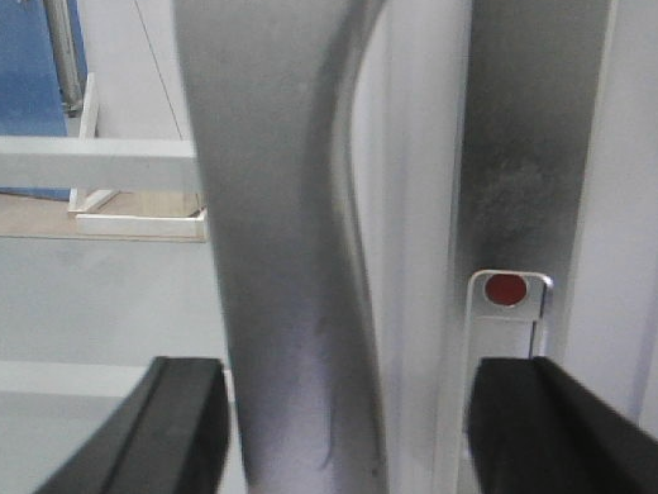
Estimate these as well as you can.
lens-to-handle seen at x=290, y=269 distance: 8.1 centimeters
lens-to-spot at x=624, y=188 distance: 17.5 centimeters
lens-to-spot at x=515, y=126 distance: 16.5 centimeters
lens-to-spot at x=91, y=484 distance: 7.3 centimeters
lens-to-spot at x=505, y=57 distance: 15.9 centimeters
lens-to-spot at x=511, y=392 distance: 9.3 centimeters
